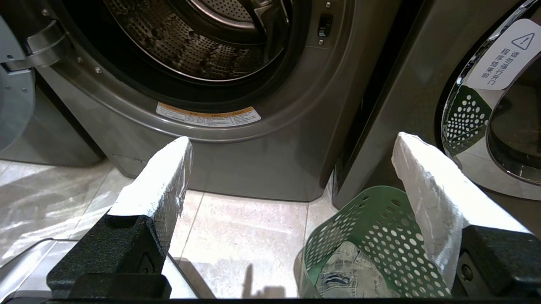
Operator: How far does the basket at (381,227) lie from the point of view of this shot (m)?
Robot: 0.674 metres
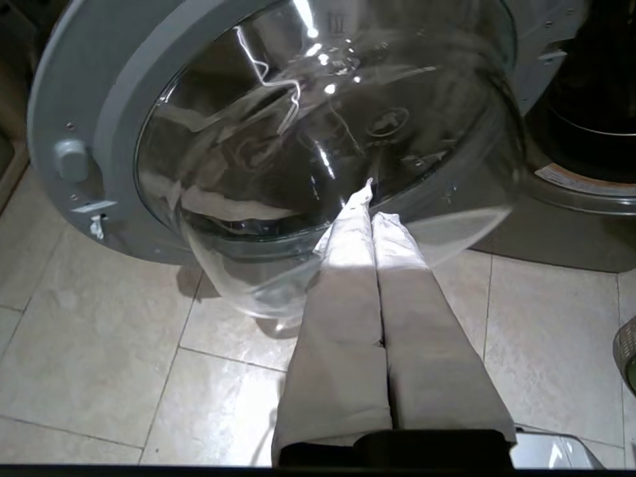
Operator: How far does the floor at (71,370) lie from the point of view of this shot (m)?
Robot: 0.940 metres
